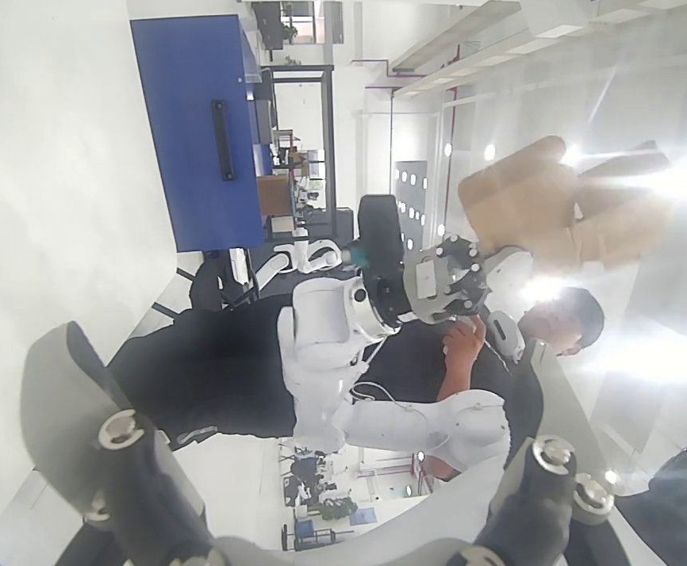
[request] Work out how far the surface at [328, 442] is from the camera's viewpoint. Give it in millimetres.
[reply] 692 millimetres
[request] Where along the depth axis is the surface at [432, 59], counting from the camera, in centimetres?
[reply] 758.1 centimetres
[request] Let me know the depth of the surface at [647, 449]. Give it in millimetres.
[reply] 4188 millimetres
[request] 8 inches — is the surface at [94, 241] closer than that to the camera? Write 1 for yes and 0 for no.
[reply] 0
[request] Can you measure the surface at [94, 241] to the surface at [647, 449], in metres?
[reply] 5.804 metres
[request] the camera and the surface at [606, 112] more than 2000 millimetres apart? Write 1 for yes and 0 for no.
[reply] 1
